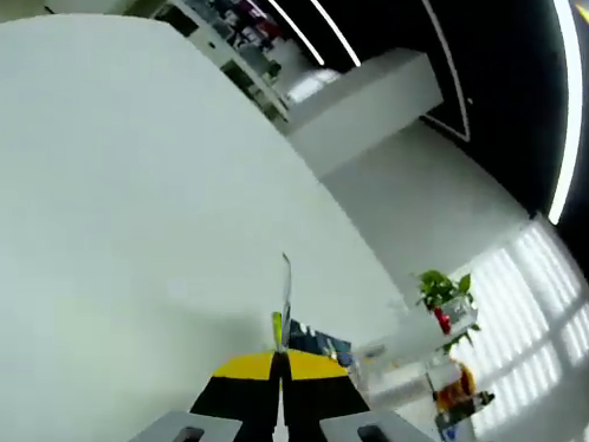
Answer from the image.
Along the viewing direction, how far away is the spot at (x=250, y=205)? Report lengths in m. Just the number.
0.279

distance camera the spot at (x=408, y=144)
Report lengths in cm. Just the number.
345.2

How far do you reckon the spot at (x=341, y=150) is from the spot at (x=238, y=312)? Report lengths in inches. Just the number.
111.4

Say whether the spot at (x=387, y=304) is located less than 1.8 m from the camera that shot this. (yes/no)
yes

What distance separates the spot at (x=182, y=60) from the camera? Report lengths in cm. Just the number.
39.2

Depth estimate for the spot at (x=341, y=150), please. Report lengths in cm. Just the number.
278.6

